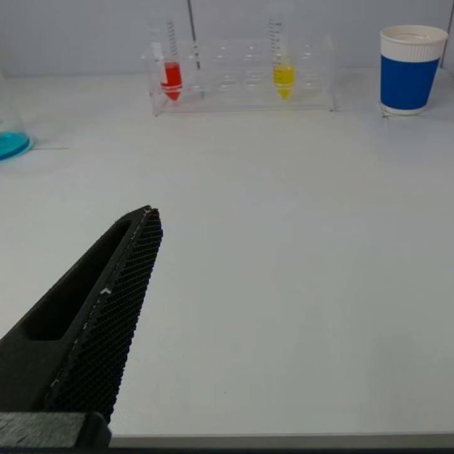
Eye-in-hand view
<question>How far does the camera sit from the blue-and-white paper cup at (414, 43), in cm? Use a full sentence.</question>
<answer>The blue-and-white paper cup at (414, 43) appears at a camera distance of 44.4 cm.</answer>
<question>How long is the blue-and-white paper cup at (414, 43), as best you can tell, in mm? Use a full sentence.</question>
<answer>The longest side of the blue-and-white paper cup at (414, 43) is approximately 108 mm.</answer>
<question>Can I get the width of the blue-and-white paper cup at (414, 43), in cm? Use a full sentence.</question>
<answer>To fit around the blue-and-white paper cup at (414, 43), the fingers should spread 6.3 cm.</answer>
